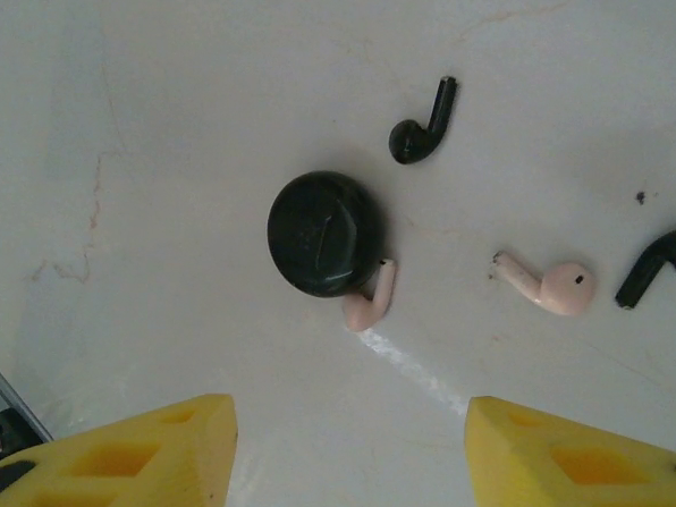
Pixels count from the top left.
Q1. the depth at the desk @ (188, 119)?
A1. Roughly 8.5 inches

Q2. Depth reading at the black disc @ (322, 231)?
A2. Roughly 6.5 inches

Q3. i need the depth for the surface at (62, 424)
A3. Roughly 13.2 inches

Q4. Depth reading at the surface at (457, 41)?
A4. Roughly 5.9 inches

Q5. Compute the depth of the surface at (565, 81) in camera coordinates.
A5. Roughly 5.3 inches

Q6. Please determine how far apart the black disc @ (322, 231) and the desk @ (188, 119) are.
A6. Roughly 4.0 inches

Q7. What depth would a depth sensor at the camera report for the surface at (413, 81)?
A7. Roughly 6.2 inches

Q8. Give me the range from the camera to the surface at (395, 131).
A8. Roughly 6.2 inches

